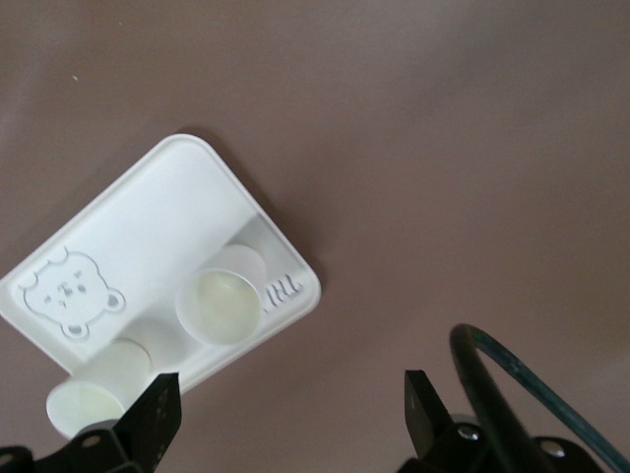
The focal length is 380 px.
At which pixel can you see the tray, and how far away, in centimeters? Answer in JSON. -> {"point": [149, 246], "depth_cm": 39}
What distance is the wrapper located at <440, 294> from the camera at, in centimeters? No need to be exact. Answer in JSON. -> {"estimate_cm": null}
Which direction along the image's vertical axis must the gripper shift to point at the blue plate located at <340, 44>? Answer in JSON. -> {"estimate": null}
